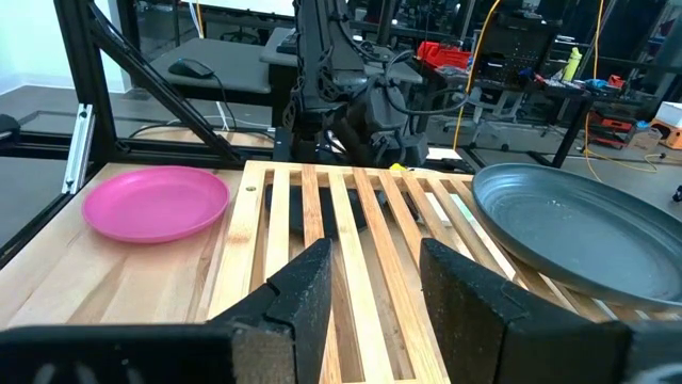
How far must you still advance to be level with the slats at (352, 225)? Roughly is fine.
around 16 cm
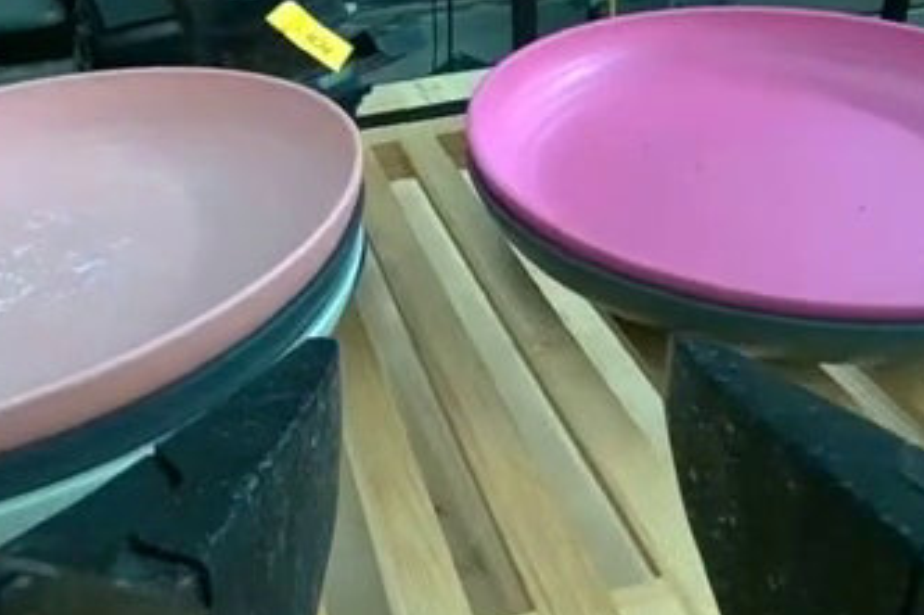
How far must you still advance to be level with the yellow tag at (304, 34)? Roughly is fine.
around 33 cm
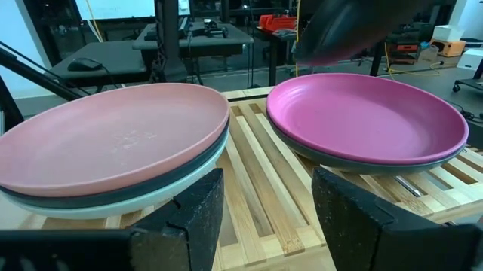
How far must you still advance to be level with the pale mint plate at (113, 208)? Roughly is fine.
around 4 cm
